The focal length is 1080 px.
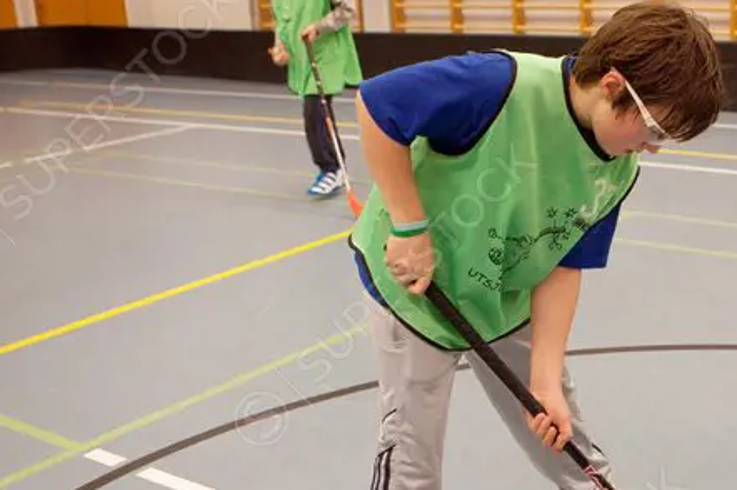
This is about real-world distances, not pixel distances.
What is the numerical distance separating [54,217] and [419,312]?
5655mm

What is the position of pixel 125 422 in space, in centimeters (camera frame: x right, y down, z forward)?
(-89, 67, 414)

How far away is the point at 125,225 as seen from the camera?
714 centimetres

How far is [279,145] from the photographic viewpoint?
31.3ft

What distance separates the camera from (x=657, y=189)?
7.01 metres

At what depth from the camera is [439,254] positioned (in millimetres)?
2309

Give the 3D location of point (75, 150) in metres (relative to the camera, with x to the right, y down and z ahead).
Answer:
(-2.49, -0.79, 9.95)

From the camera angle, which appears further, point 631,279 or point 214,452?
point 631,279

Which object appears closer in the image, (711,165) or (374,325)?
(374,325)

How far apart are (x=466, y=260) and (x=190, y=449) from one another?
1.90 m

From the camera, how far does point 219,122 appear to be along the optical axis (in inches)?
428

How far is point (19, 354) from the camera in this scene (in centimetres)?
501

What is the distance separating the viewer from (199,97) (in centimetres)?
1271

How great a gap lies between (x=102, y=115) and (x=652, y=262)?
7.94m

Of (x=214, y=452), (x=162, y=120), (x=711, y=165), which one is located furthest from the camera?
(x=162, y=120)

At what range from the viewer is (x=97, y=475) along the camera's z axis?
12.2ft

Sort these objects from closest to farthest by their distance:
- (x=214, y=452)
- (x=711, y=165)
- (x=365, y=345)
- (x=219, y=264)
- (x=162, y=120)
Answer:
1. (x=214, y=452)
2. (x=365, y=345)
3. (x=219, y=264)
4. (x=711, y=165)
5. (x=162, y=120)

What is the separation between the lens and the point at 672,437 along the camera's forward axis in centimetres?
352

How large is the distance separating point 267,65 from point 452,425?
10136mm

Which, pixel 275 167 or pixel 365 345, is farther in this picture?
pixel 275 167

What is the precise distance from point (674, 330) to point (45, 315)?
9.96 ft

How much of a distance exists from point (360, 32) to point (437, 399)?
10586mm

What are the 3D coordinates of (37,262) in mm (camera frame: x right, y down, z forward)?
(-1850, 117, 6505)
